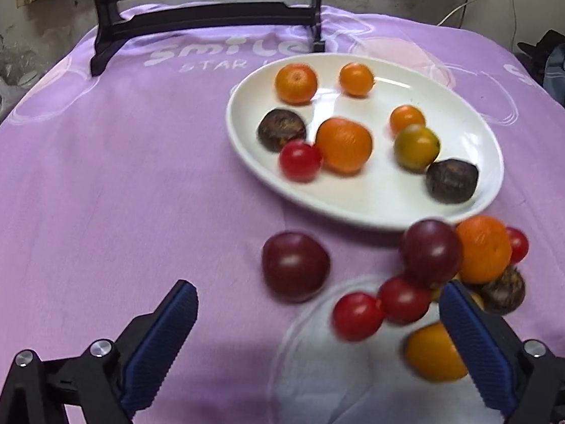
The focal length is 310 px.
Can you estimate how wide the dark plum seen at [294, 266] actually is?
Answer:
1.5 inches
What depth does the camera see the yellow-orange fruit seen at [433, 351] at?
Answer:
5.6 inches
What's the distance to the white oval plate seen at [468, 120] from the camera position?
Answer:
11.8 inches
closer one? the dark plum seen at [294, 266] / the red tomato seen at [299, 159]
Answer:
the dark plum
